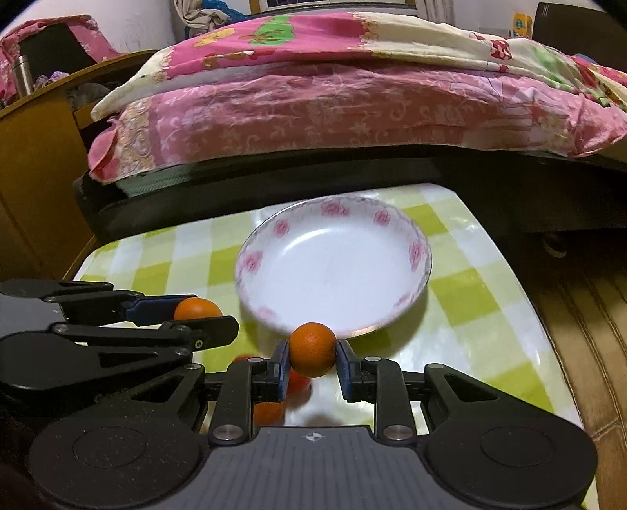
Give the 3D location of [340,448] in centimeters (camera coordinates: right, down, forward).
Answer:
(0.5, 3.5, 5.2)

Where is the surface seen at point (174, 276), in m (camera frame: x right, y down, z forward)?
(-0.168, 0.000, 0.316)

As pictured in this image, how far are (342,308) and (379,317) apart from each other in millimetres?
38

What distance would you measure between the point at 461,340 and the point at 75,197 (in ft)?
1.80

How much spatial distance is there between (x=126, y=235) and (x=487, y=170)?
1.862 feet

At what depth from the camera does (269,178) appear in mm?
357

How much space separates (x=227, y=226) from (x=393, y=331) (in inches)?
9.48

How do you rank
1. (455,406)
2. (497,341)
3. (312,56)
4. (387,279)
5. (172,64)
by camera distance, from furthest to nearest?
(172,64)
(312,56)
(387,279)
(497,341)
(455,406)

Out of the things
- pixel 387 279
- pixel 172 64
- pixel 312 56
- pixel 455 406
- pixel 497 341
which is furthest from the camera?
pixel 172 64

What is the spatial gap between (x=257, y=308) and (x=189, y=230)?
19.4cm

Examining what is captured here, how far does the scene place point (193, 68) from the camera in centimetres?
29.9

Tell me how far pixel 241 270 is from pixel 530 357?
27.4cm

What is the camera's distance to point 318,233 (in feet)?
1.05

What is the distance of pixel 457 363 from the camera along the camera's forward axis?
0.671ft

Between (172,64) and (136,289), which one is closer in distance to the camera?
(136,289)

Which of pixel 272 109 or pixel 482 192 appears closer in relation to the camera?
pixel 272 109

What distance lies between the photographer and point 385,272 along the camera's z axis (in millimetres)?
271

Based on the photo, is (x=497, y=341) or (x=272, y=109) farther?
(x=272, y=109)

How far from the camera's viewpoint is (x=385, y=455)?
0.05 m

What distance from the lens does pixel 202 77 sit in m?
0.31

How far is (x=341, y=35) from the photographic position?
0.32 m

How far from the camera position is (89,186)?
0.34 meters

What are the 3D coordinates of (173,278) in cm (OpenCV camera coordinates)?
(-16.9, 0.3, 31.4)
